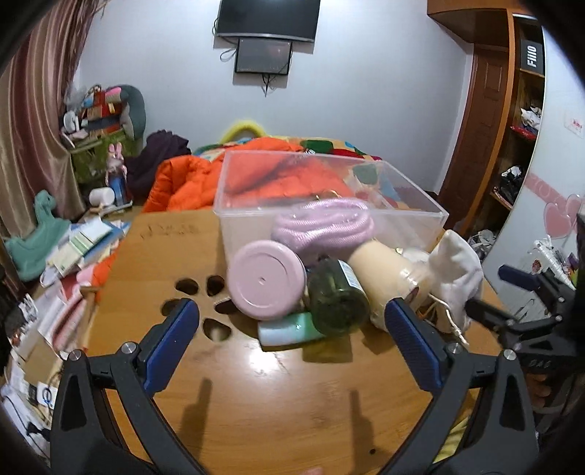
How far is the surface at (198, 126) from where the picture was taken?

152.2 cm

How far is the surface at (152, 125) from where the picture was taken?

140.0 cm

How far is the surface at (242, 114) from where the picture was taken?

154.2 cm

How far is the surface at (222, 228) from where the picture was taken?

18.3 cm

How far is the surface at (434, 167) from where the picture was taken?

209.1 cm

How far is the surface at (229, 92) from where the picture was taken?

141.2 cm

